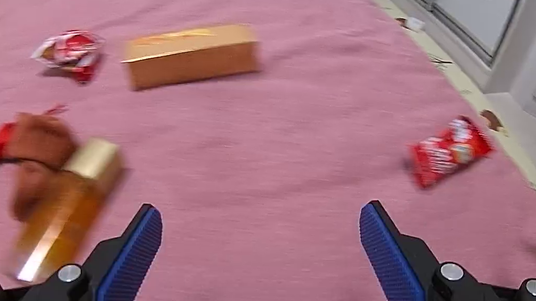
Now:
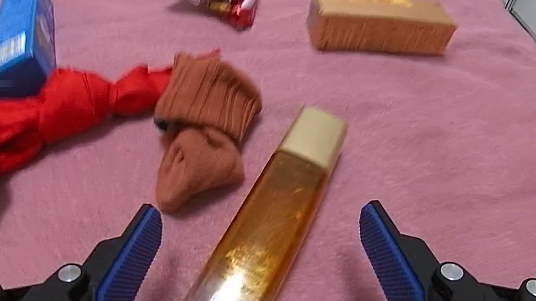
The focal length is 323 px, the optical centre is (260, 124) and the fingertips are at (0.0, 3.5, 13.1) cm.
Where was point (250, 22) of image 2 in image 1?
[91, 75]
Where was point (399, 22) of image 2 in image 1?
[196, 53]
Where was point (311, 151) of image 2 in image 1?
[84, 170]
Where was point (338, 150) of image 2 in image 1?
[113, 167]
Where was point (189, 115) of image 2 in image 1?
[17, 153]
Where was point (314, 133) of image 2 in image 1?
[91, 157]
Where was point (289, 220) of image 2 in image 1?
[64, 218]
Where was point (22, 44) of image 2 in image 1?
out of view
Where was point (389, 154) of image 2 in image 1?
[167, 165]
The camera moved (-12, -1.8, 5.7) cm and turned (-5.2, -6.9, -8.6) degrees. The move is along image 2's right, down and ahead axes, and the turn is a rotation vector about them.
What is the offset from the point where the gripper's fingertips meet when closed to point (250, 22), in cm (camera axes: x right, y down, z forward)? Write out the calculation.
Same point in image 1: (91, 75)
Lens distortion: too large to triangulate
Depth ≈ 25.5 cm
Right of the camera ≈ -0.8 cm
Down from the camera ≈ -8.4 cm
Offset = (right, down, depth) - fingertips = (-0.8, -8.4, 25.5) - (0.0, 3.5, 13.1) = (-0.8, -11.9, 12.4) cm
If I closed now, would that point be between the fingertips? no
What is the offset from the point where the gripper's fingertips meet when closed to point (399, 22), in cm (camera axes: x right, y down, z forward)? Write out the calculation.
Same point in image 1: (196, 53)
Lens distortion: too large to triangulate
Depth ≈ 22.4 cm
Right of the camera ≈ 10.7 cm
Down from the camera ≈ -7.9 cm
Offset = (right, down, depth) - fingertips = (10.7, -7.9, 22.4) - (0.0, 3.5, 13.1) = (10.7, -11.4, 9.3) cm
If I closed now, would that point be between the fingertips? no
